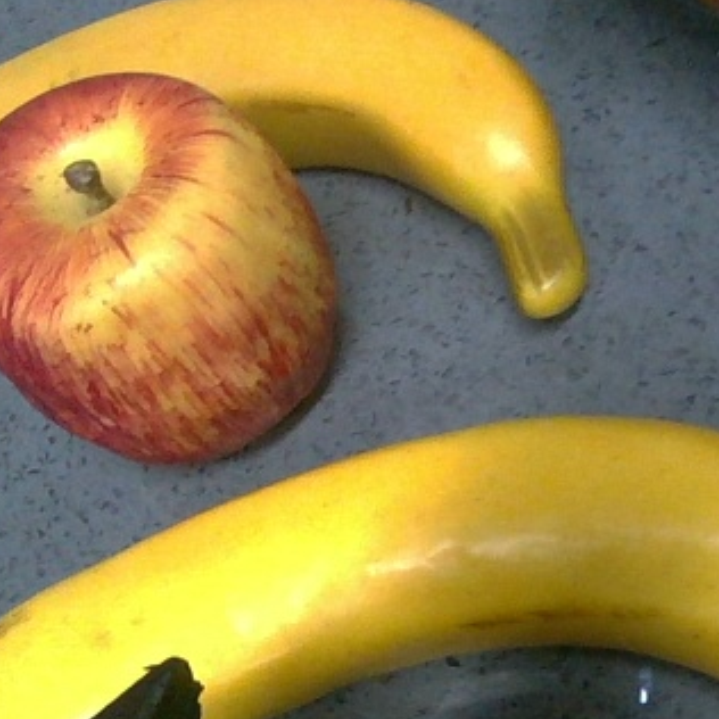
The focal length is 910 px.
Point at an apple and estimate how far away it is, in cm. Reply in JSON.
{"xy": [133, 262], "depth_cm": 15.0}
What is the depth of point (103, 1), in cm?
28.3
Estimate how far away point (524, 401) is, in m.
0.197
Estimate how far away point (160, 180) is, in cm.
15.6
